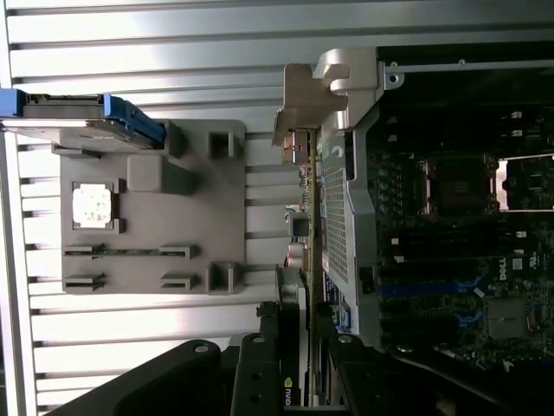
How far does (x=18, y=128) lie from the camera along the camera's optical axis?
0.871 ft

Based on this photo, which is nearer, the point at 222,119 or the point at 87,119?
the point at 87,119

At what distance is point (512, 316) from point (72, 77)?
0.60 meters

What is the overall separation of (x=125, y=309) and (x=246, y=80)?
31.5 centimetres

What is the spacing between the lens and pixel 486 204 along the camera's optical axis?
1.296 feet

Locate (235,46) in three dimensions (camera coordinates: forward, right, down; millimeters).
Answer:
(406, -49, -198)

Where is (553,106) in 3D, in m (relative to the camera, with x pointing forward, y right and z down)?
(0.396, 0.326, -0.125)

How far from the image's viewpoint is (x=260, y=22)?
405 millimetres

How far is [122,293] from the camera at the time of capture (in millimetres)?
405

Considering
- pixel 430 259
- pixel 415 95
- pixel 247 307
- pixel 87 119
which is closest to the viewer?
pixel 87 119

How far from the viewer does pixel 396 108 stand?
1.248ft

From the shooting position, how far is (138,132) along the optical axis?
0.998 ft

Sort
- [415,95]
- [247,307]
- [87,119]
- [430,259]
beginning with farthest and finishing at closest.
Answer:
[247,307]
[430,259]
[415,95]
[87,119]

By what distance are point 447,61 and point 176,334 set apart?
39.6 cm

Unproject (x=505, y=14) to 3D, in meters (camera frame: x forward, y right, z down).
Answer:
(0.406, 0.277, -0.238)

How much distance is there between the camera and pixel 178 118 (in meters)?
0.40

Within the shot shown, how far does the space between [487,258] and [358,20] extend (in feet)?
1.06

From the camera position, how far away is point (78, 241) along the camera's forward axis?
40.1cm

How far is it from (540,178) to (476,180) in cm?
7.9

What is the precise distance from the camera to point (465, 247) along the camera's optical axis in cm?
39.6

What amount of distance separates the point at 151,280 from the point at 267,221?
0.15 meters

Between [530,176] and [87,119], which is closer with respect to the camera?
[87,119]

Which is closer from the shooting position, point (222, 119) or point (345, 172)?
point (345, 172)
